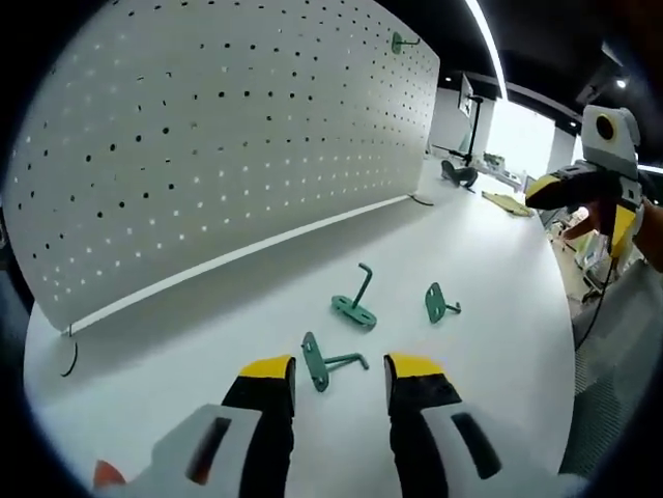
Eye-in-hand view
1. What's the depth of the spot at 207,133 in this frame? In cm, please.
14.8 cm
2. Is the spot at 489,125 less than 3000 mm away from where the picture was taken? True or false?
false
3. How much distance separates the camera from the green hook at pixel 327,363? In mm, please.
146 mm
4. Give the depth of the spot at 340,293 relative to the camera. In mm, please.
214 mm
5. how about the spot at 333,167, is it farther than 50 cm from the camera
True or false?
false
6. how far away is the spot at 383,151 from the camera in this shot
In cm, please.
34.3 cm
